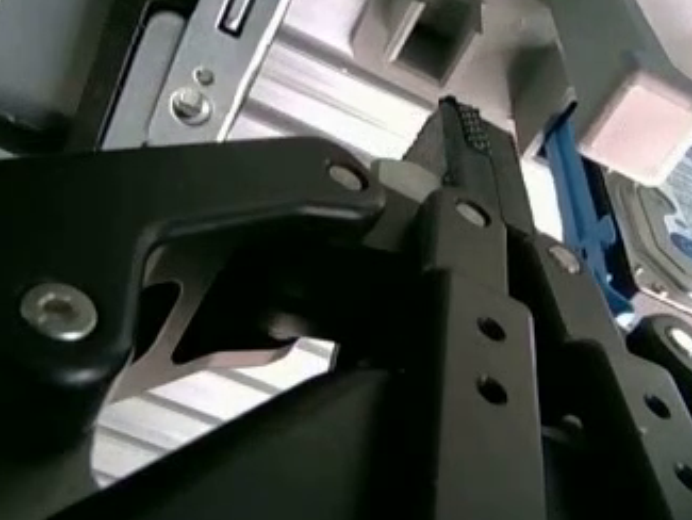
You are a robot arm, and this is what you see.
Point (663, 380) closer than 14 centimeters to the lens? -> yes
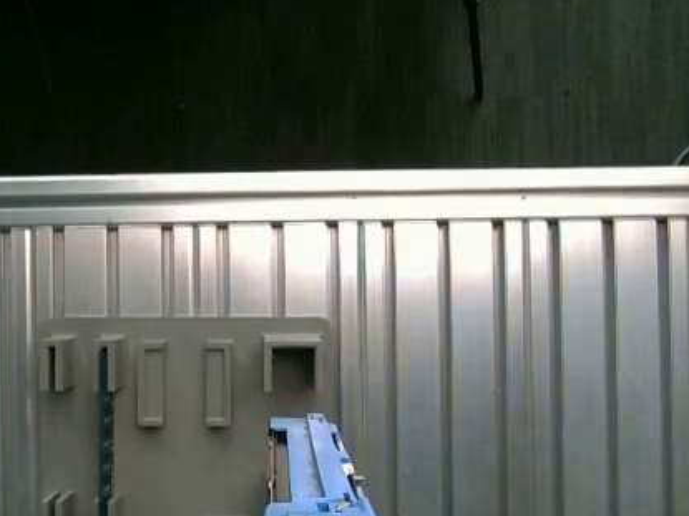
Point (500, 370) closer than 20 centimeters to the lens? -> no
